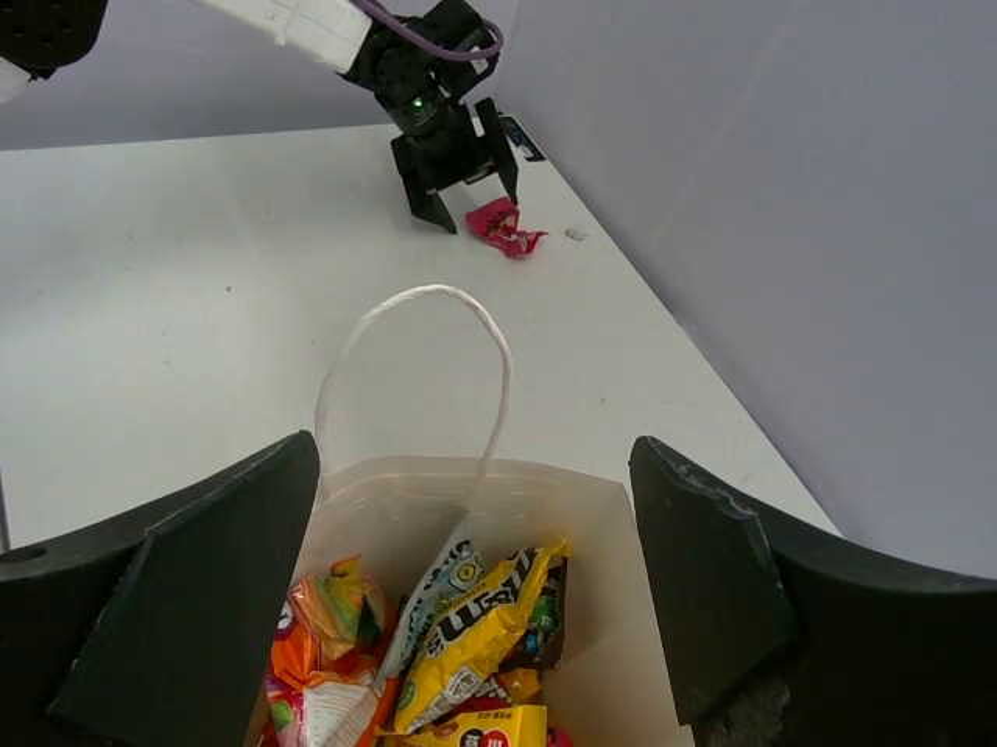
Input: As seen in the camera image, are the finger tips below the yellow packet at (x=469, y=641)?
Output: No.
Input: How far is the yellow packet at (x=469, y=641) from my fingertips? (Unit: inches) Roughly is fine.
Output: Around 8 inches, I'd say.
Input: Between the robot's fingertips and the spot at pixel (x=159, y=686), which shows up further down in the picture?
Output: The spot at pixel (x=159, y=686) is further down in the picture.
